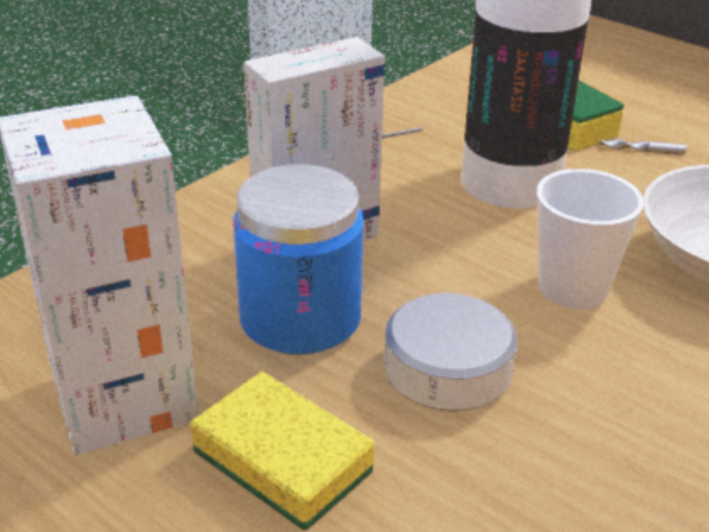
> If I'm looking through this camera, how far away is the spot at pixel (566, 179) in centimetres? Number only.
70.4
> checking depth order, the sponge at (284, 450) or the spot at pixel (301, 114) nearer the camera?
sponge at (284, 450)
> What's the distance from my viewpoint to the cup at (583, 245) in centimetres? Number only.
66.0
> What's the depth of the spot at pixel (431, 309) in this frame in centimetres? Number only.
64.1
